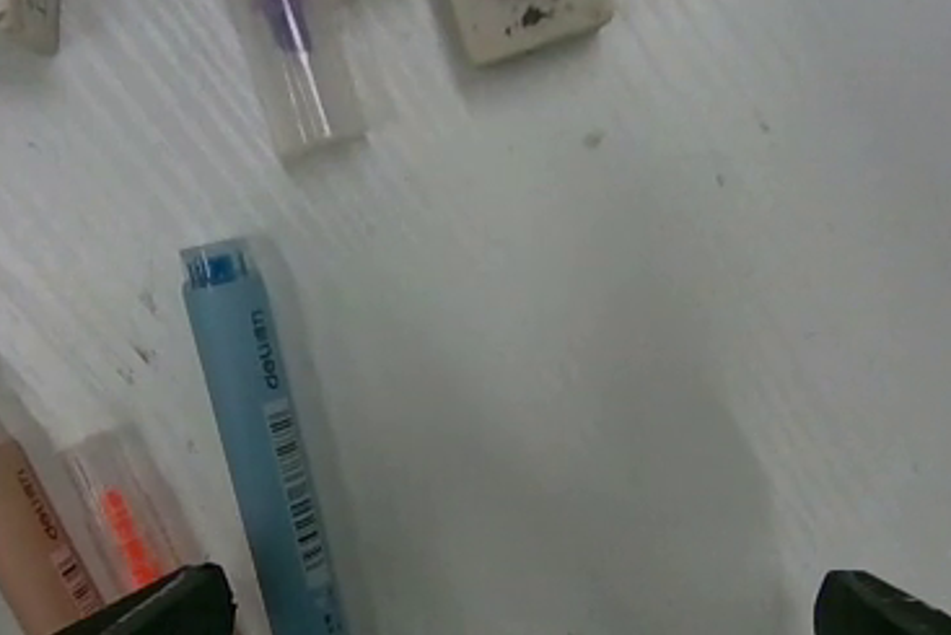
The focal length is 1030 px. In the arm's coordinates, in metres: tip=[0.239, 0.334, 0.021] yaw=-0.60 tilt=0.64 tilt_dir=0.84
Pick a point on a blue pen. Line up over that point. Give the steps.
Blue pen: at (281, 532)
Spot straight below the gripper: (510, 561)
Gap right in the image: about -0.035 m
Gap up in the image: about 0.009 m
Image right, in the arm's axes = (cos(yaw), sin(yaw)) = (cos(-0.60), sin(-0.60)) = (0.825, -0.565)
Image up, in the arm's axes = (-sin(yaw), cos(yaw)) = (0.565, 0.825)
Move = gap right * image right + gap up * image up = -0.035 * (0.825, -0.565) + 0.009 * (0.565, 0.825) = (-0.024, 0.027) m
New position = tip + move = (0.239, 0.334) + (-0.024, 0.027) = (0.215, 0.361) m
Length of the move = sqrt((-0.024)^2 + 0.027^2) = 0.036 m
Lined up before the move (within 0.02 m)? 0.036 >= 0.02, so no
